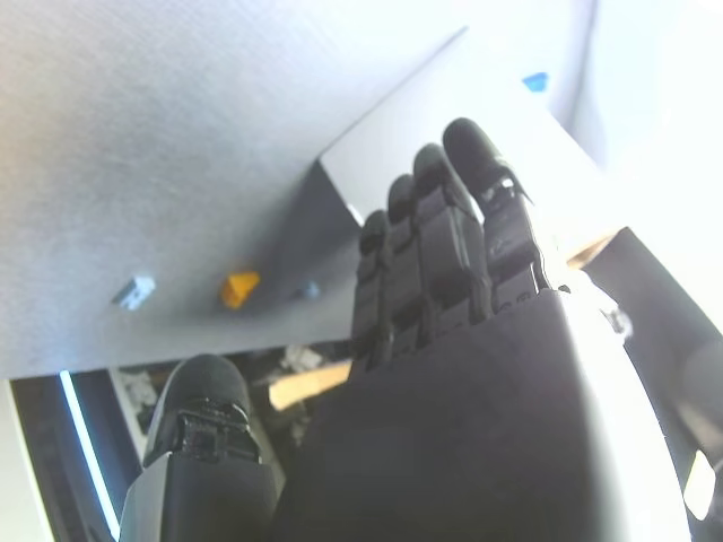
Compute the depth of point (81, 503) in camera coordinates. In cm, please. about 48.5 cm
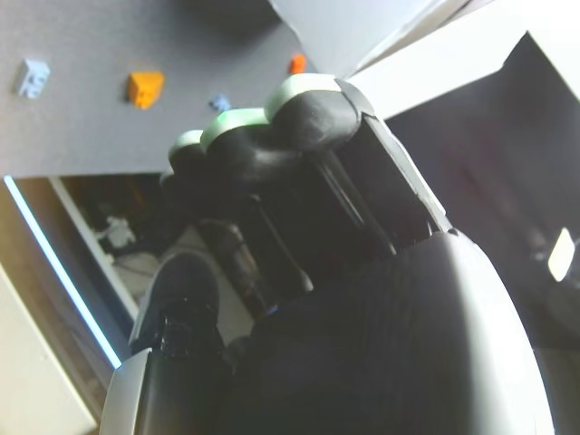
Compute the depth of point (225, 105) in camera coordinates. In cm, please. about 44.3 cm
